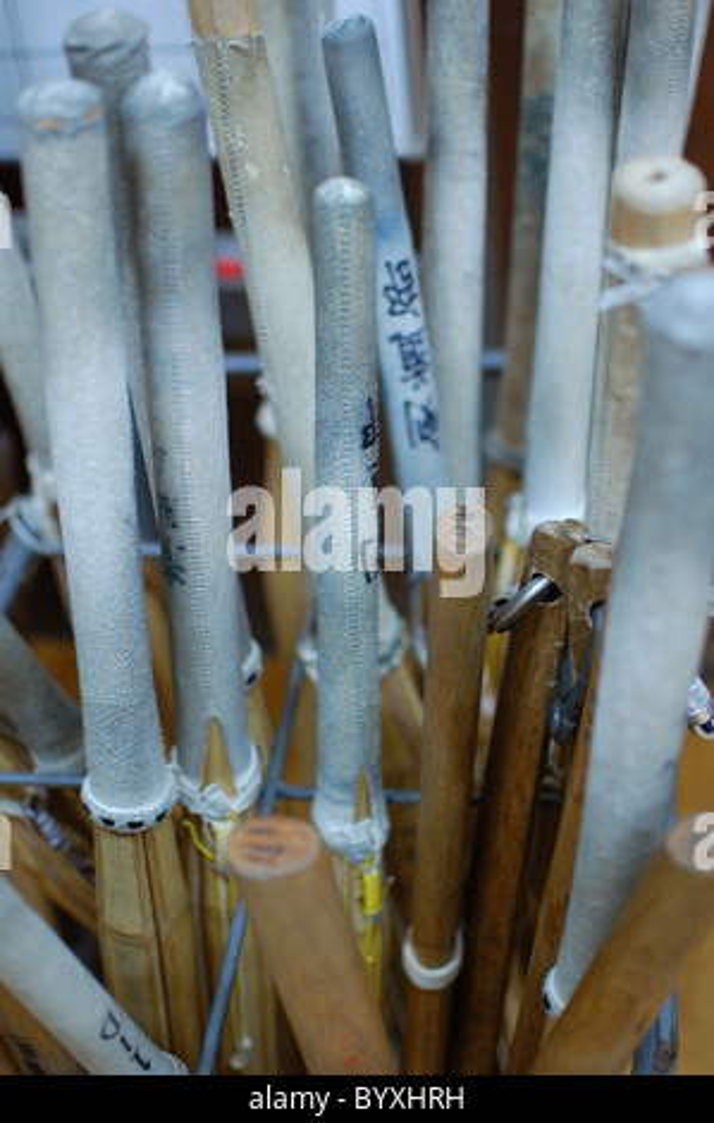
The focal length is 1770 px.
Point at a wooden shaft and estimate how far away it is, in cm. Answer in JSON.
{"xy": [445, 770], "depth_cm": 84.3}
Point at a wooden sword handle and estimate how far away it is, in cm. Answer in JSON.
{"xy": [309, 944], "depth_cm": 69.9}
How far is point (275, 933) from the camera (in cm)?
69.3
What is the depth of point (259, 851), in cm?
68.0
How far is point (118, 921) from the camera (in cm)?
87.8
